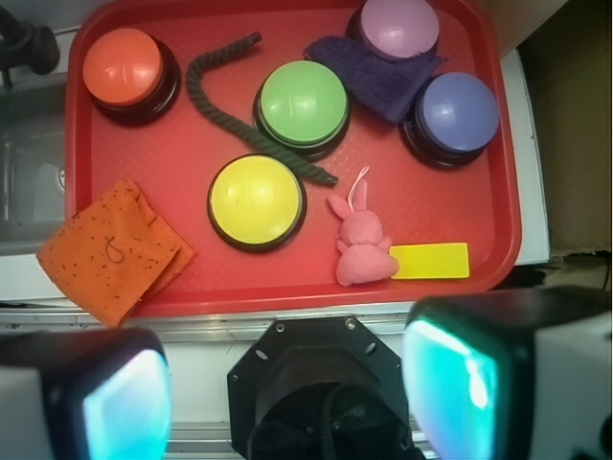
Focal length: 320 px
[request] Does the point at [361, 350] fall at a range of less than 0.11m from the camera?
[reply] No.
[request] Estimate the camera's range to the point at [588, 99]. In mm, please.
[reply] ~237mm.
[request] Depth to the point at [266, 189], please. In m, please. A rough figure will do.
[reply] ~0.25m.
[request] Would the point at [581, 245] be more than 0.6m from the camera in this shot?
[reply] No.
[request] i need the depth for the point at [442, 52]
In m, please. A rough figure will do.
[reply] ~0.28m.
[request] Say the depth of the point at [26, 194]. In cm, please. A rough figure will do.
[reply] ~29cm.
